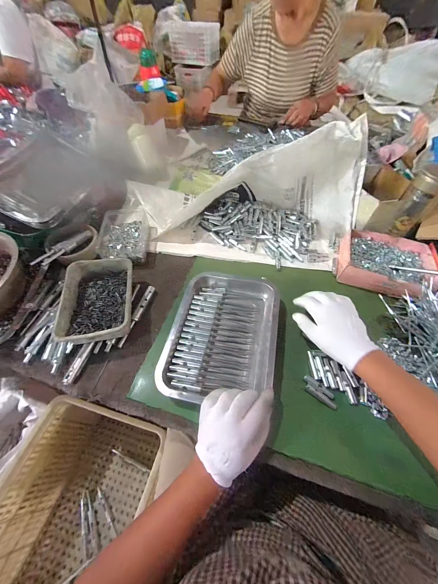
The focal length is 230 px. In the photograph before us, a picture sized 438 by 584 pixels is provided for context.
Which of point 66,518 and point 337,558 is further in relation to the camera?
point 66,518

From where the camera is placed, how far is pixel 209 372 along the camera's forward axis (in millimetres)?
391

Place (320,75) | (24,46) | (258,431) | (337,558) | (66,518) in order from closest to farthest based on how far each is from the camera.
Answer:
(258,431) < (337,558) < (66,518) < (320,75) < (24,46)

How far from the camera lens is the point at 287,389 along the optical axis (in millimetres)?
383

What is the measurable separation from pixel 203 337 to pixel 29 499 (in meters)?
0.760

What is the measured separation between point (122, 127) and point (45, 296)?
593 mm

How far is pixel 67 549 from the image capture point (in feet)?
2.238

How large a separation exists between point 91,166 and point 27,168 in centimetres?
15.2

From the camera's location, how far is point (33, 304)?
45.8 cm

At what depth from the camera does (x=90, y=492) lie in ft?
2.457

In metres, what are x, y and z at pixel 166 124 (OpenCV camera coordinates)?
(-0.225, -0.712, 0.979)

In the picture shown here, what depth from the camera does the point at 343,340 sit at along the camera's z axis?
13.47 inches

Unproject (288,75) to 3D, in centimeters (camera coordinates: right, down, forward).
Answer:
(32.0, -99.8, 105.9)

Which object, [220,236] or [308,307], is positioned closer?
[308,307]

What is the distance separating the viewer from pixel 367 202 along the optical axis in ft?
1.805

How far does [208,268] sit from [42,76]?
1992 millimetres

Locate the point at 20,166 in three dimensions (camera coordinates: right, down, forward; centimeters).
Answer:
(-48.6, -30.6, 56.0)

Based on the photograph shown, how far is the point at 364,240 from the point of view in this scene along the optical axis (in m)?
0.539

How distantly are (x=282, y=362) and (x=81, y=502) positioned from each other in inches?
33.82

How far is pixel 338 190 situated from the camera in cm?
57.3

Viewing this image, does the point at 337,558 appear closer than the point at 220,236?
Yes

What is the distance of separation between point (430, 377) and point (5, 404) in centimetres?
109.5

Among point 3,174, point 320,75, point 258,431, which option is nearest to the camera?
point 258,431
